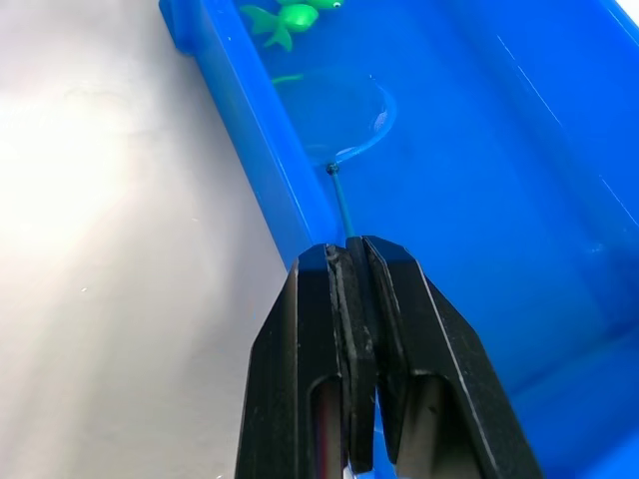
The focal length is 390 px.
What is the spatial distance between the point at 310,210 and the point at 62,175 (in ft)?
0.458

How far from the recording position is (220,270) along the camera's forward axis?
0.561 ft

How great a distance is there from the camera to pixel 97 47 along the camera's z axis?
207 mm

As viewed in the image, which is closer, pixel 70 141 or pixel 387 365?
pixel 387 365

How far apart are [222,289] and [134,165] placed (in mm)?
75

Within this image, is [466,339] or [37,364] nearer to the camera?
[466,339]

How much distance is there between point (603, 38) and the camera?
19.3cm

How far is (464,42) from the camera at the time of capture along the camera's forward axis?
9.03 inches

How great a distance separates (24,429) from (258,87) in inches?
5.64

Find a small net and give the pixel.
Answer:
[354, 114]

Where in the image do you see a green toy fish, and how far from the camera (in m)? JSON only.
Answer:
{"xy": [291, 15], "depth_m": 0.193}

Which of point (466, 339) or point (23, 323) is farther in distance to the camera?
point (23, 323)

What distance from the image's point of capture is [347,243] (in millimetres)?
87

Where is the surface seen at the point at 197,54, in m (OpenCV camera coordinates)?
(-0.060, -0.090, 0.192)

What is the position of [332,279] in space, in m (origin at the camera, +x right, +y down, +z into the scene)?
(0.003, 0.008, 0.073)

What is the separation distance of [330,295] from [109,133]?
0.172 metres

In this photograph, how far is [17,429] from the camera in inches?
5.40

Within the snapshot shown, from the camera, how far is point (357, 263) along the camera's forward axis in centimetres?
8.0

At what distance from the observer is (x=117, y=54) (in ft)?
0.679
